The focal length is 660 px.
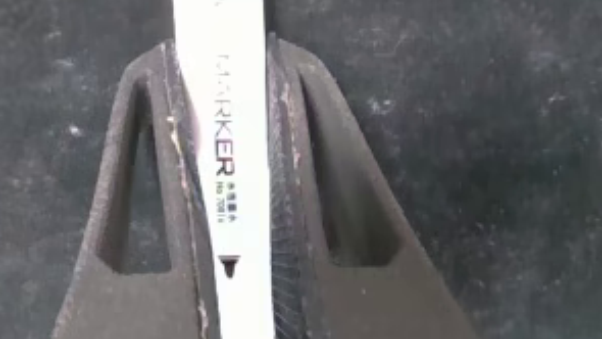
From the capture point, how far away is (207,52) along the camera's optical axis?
0.112 meters

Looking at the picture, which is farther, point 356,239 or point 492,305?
point 492,305

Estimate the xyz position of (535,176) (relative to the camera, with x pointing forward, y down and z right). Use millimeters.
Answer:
(141, 1, 44)

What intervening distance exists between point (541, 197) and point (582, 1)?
1.51 inches

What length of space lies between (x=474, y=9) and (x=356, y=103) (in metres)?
0.028

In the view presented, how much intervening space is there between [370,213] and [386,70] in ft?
0.134

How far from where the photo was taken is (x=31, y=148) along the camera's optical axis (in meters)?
0.119

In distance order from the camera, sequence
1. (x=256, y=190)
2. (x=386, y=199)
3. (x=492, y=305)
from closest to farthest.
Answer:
(x=386, y=199) < (x=256, y=190) < (x=492, y=305)

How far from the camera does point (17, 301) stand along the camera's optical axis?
12.5cm

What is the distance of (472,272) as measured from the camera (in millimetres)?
142

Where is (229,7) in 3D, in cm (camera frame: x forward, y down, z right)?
(11.2, -2.8, -1.2)

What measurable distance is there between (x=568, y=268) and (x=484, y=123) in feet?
0.113

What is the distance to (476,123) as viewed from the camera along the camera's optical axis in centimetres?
13.6

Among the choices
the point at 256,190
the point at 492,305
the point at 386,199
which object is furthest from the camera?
the point at 492,305

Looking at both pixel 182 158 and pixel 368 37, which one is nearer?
pixel 182 158

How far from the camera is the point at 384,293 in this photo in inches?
3.47

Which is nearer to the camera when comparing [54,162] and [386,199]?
[386,199]

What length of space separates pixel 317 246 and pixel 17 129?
0.064 meters

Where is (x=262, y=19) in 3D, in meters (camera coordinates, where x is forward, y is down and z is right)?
(0.113, -0.026, -0.007)

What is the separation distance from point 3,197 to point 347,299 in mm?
71

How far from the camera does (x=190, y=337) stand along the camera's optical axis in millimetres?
83

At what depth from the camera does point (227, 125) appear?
115 mm

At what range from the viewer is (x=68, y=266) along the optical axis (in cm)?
12.6
